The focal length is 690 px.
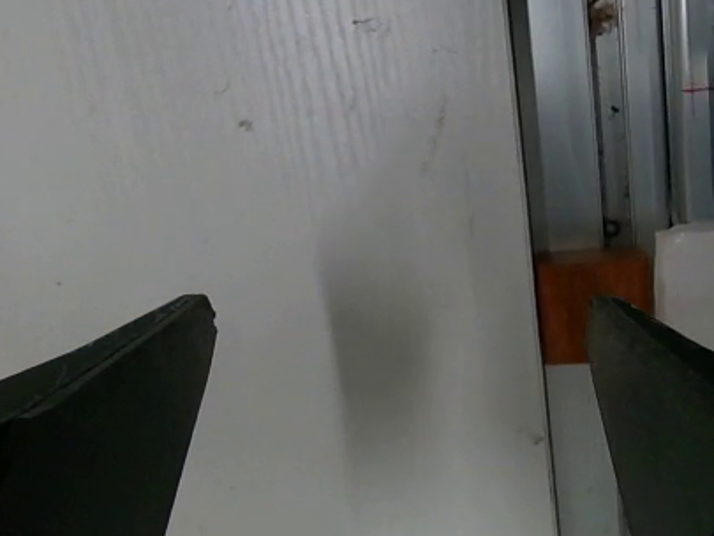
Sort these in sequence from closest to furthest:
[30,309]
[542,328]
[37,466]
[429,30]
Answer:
[37,466] < [429,30] < [542,328] < [30,309]

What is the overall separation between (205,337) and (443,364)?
7.3 cm

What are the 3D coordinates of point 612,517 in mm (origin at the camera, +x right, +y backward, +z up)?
(82, -218, -80)

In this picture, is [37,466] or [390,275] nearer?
[37,466]

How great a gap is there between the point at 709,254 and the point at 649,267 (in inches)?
0.65

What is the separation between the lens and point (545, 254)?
0.637 feet

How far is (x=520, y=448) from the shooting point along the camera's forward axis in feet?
0.654

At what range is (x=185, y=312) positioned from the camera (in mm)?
141

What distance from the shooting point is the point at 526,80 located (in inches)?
7.17

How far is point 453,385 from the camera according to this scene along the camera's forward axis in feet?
0.649

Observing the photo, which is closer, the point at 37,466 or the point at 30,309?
the point at 37,466

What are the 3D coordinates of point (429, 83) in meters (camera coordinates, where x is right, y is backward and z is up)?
(0.018, -0.174, 0.047)

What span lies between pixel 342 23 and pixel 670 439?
12.6 centimetres

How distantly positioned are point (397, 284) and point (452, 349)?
24 mm

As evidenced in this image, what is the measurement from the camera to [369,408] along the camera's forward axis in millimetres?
206

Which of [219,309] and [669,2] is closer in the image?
[669,2]

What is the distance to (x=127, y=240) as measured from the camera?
0.206 m

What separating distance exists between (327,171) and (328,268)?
27 millimetres

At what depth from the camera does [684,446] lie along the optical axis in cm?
9.1

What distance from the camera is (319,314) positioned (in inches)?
7.89

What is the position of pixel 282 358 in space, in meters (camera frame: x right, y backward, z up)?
(-0.021, -0.207, -0.027)

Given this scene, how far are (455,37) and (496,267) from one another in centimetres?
6.1

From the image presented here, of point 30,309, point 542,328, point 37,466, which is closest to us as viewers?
point 37,466
